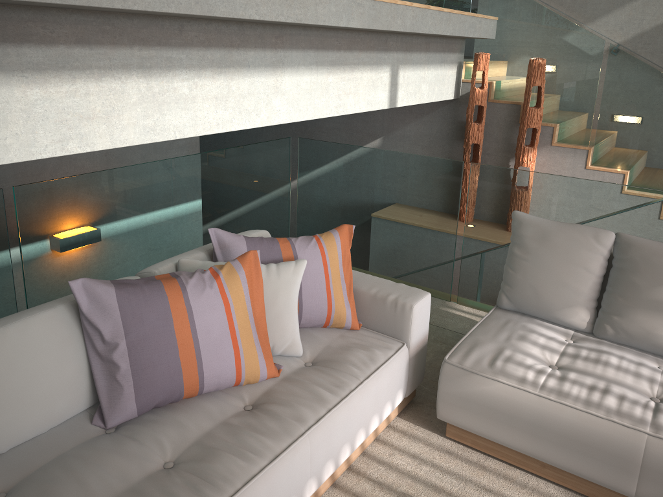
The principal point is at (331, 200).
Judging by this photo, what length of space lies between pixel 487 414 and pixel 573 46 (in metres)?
3.87

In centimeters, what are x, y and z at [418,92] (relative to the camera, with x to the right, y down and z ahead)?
(75, -93, 490)

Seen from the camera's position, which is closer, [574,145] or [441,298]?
[441,298]

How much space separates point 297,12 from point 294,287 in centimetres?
142

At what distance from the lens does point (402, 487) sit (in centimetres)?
225

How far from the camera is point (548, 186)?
134 inches

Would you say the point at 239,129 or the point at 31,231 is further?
the point at 239,129

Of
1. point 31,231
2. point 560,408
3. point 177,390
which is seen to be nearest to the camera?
point 177,390

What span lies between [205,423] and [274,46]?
2.10m

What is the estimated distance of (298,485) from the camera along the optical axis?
6.35 feet

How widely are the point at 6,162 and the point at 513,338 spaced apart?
7.33 feet

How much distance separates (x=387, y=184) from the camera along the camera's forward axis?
13.2 feet

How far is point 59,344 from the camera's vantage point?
196 cm

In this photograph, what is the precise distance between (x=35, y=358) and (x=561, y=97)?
479cm

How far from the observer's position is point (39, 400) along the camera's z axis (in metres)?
1.88

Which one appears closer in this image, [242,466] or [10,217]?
[242,466]

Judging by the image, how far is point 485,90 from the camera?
5.38 metres

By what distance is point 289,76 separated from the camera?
11.3ft

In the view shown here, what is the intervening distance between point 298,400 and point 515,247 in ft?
4.55

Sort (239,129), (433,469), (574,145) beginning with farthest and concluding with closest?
(574,145) → (239,129) → (433,469)

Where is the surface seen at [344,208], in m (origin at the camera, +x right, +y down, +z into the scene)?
(0.09, 0.06, 4.26)

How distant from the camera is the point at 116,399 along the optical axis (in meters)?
1.96

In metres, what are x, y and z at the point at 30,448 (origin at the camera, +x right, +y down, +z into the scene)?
(-0.97, 0.79, 1.83)
